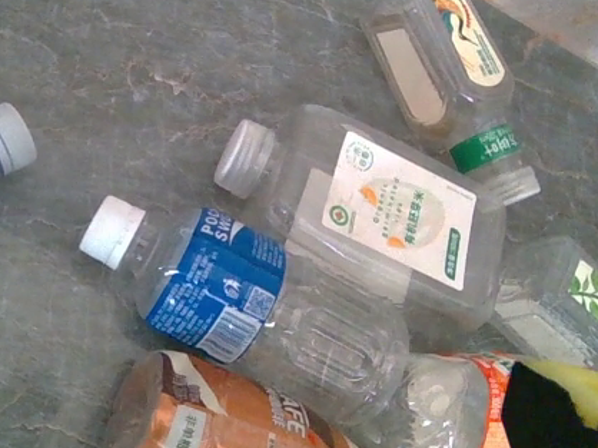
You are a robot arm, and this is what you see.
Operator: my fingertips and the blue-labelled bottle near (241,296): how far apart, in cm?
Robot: 15.3 cm.
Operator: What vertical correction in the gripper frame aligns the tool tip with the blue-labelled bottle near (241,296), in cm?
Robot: Down by 7.9 cm.
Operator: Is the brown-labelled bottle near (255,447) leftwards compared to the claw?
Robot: No.
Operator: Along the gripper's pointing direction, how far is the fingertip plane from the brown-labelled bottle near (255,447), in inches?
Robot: 3.5 in.
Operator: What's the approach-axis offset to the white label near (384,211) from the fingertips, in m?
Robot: 0.196 m.
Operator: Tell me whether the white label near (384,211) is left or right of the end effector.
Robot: Right.
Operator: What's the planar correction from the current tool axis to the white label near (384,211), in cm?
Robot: Right by 8.4 cm and down by 7.2 cm.
